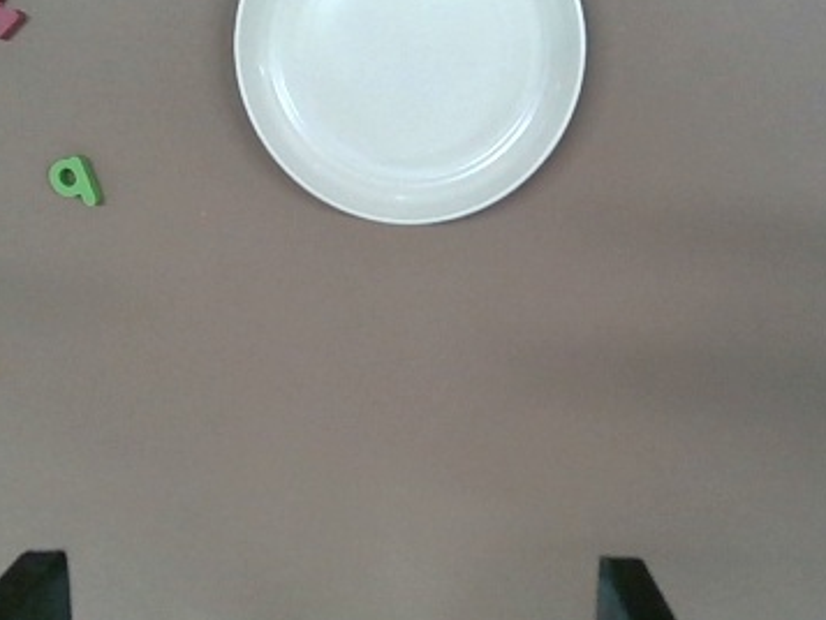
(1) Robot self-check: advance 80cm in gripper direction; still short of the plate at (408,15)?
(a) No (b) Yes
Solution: (a)
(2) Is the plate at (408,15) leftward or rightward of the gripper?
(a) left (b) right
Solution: (b)
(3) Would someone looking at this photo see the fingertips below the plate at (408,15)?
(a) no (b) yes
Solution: (b)
